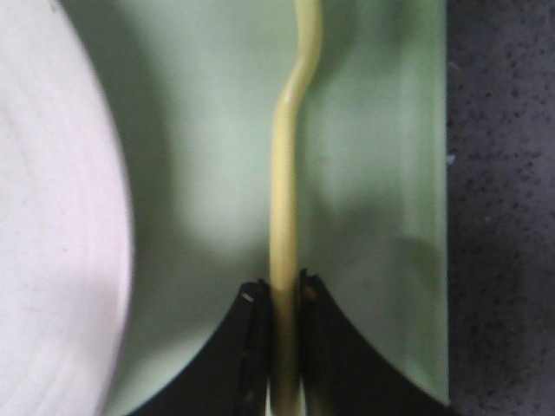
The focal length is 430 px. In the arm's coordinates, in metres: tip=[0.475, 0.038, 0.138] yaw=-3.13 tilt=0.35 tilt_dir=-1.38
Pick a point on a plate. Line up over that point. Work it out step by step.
Plate: pixel (64, 207)
Going straight down, the gripper lands at: (285, 315)
Offset right in the picture ≈ -0.068 m
Offset up in the picture ≈ 0.031 m
Picture right, in the arm's axes = (cos(yaw), sin(yaw)) = (cos(-3.13), sin(-3.13)) = (-1.000, -0.012)
Picture up, in the arm's axes = (-sin(yaw), cos(yaw)) = (0.012, -1.000)
Move = offset right * picture right + offset up * picture up = -0.068 * (-1.000, -0.012) + 0.031 * (0.012, -1.000) = (0.068, -0.030) m
New position = tip + move = (0.475, 0.038) + (0.068, -0.030) = (0.543, 0.008) m
Distance to move = sqrt(0.068^2 + (-0.030)^2) = 0.074 m
Already lined up (within 0.02 m)? 0.074 >= 0.02, so no
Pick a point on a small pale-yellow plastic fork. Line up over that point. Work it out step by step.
Small pale-yellow plastic fork: pixel (284, 268)
Going straight down, the gripper lands at: (285, 315)
Offset right in the picture ≈ 0.000 m
Offset up in the picture ≈ 0.013 m
Picture right, in the arm's axes = (cos(yaw), sin(yaw)) = (cos(-3.13), sin(-3.13)) = (-1.000, -0.012)
Picture up, in the arm's axes = (-sin(yaw), cos(yaw)) = (0.012, -1.000)
Move = offset right * picture right + offset up * picture up = 0.000 * (-1.000, -0.012) + 0.013 * (0.012, -1.000) = (0.000, -0.013) m
New position = tip + move = (0.475, 0.038) + (0.000, -0.013) = (0.475, 0.025) m
Distance to move = sqrt(0.000^2 + (-0.013)^2) = 0.013 m
Already lined up (within 0.02 m)? 0.013 < 0.02, so yes
